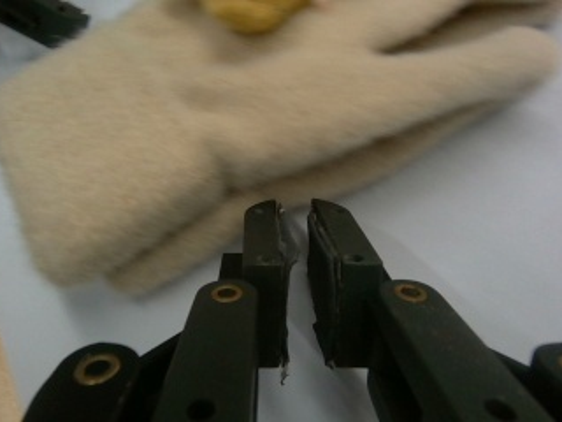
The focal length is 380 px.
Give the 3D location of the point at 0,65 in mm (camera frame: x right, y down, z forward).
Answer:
(-142, -74, 185)

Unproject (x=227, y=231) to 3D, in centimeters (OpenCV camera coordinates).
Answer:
(-1.4, 0.5, 9.9)

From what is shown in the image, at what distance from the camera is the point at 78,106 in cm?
10.3

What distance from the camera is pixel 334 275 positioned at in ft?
0.24

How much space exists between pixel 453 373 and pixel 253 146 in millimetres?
60

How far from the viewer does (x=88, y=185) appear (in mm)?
89

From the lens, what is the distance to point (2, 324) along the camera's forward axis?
0.11 metres

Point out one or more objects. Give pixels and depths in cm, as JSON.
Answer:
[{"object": "mitten", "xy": [197, 132], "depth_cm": 9.2}]

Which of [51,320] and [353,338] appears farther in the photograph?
[51,320]

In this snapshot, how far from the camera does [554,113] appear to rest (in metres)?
0.12

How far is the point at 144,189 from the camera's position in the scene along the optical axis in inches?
3.45

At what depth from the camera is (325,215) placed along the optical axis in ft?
0.30

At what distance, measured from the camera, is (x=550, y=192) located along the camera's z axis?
0.10 m

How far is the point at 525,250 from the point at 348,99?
0.186 feet

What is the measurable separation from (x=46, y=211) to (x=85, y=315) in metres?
0.03

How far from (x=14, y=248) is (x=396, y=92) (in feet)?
0.43
